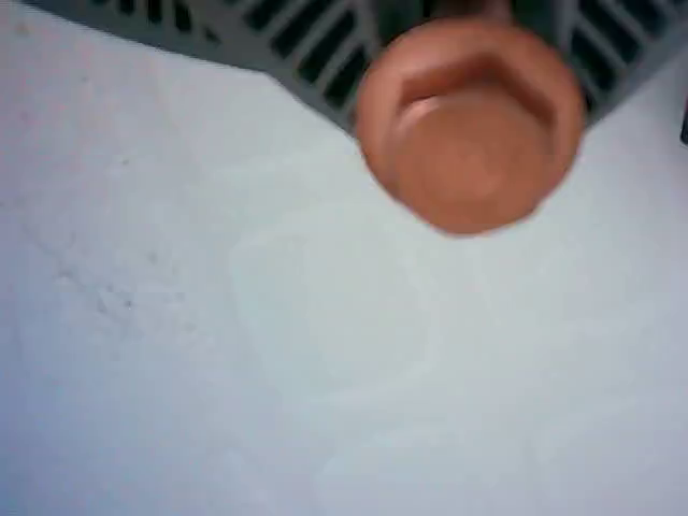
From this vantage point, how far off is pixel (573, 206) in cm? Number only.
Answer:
30.6
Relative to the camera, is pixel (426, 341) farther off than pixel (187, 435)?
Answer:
yes
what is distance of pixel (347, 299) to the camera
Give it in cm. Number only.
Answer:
26.4
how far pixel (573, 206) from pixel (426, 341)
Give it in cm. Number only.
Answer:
13.3
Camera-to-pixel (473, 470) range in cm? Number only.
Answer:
24.7
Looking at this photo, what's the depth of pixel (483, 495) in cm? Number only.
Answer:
24.4
